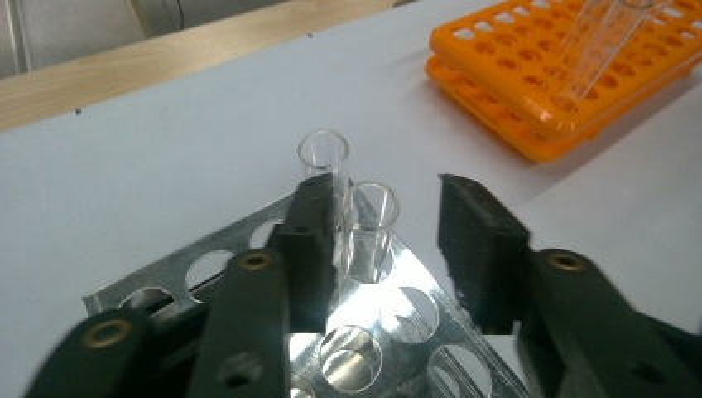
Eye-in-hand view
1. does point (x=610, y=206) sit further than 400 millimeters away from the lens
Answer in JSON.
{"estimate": false}
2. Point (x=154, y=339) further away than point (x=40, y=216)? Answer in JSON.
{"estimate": false}
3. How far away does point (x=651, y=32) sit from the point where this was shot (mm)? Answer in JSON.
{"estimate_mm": 279}
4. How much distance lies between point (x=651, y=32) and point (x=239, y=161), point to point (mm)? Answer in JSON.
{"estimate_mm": 329}
